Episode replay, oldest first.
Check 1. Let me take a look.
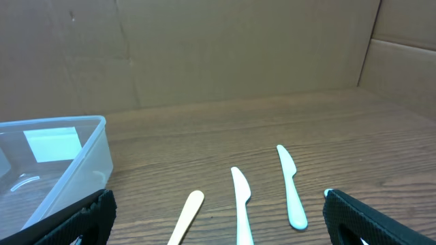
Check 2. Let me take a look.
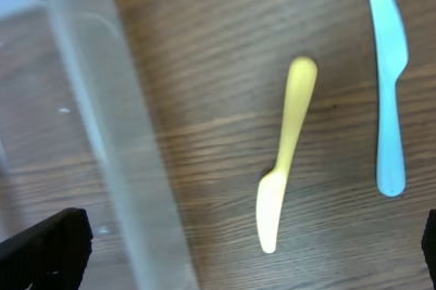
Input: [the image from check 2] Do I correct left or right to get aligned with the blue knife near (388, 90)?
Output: right
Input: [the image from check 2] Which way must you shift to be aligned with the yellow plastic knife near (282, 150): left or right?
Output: right
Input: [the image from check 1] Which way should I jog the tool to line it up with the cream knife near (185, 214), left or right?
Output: left
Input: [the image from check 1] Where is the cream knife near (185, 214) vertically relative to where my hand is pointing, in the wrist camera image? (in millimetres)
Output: 167 down
